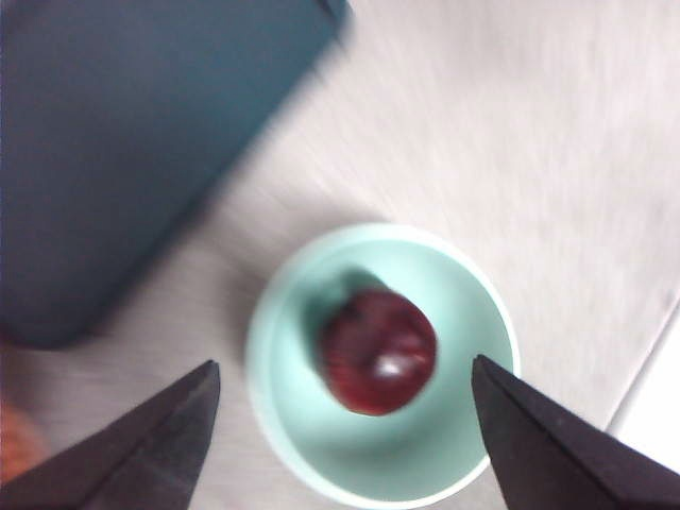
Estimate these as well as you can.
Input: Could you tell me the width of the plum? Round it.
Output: 5 centimetres
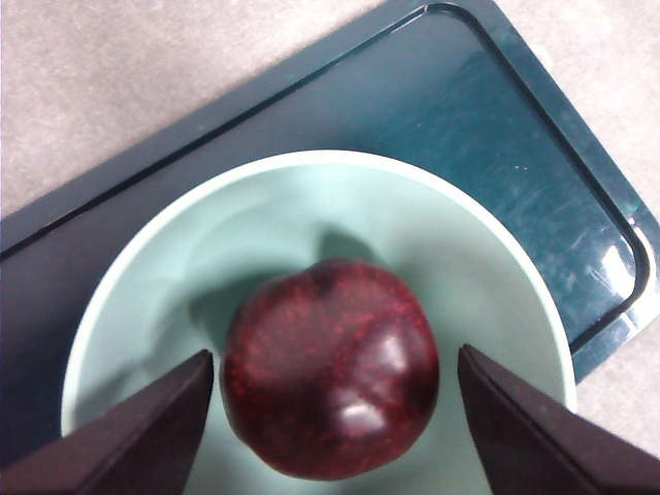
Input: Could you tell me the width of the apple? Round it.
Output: 6 centimetres
